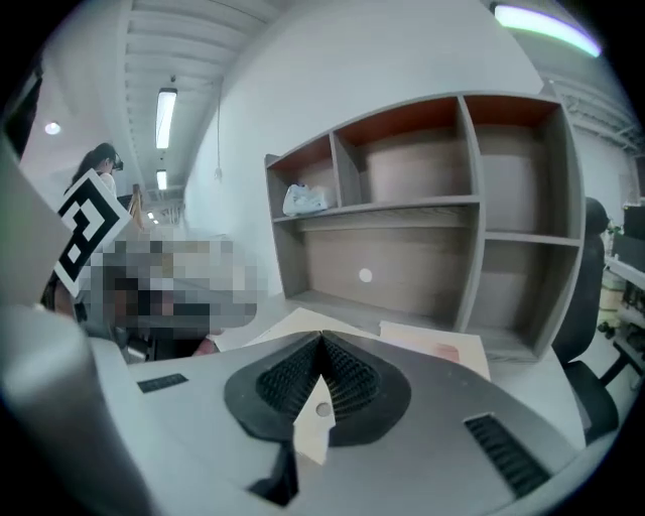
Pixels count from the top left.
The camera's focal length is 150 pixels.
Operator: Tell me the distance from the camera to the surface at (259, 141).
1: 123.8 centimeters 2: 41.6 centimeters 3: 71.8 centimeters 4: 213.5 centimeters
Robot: 3
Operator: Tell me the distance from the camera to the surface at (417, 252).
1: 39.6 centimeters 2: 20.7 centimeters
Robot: 1
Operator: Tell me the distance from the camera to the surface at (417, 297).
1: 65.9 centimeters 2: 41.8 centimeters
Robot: 2
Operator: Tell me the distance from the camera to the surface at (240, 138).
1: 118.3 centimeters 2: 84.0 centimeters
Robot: 2
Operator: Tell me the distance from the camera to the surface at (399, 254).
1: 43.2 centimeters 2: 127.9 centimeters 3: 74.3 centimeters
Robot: 1
